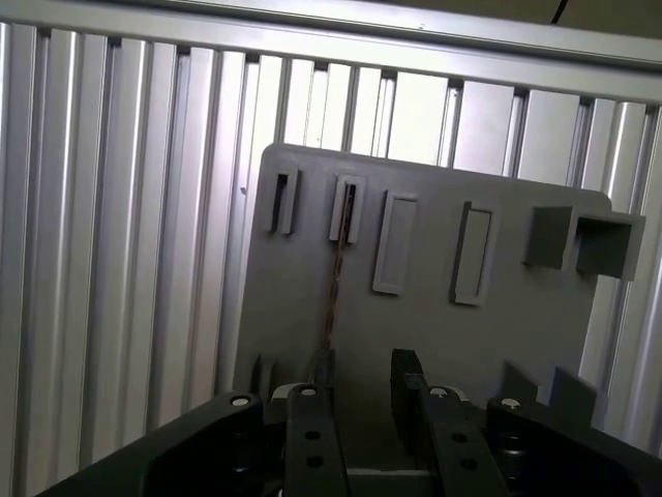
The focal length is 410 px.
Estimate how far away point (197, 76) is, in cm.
23.4
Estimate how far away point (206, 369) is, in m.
0.249
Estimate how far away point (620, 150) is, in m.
0.241
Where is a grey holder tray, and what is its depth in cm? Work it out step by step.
Position in the image: (472, 269)
Edges: (245, 293), (582, 344)
Span in pixels = sqrt((582 - 245)^2 + (344 - 293)^2) = 341 px
Real span: about 20.4 cm
Depth = focal length * real span / span in pixels = 410 * 20.4 / 341 = 24.5 cm
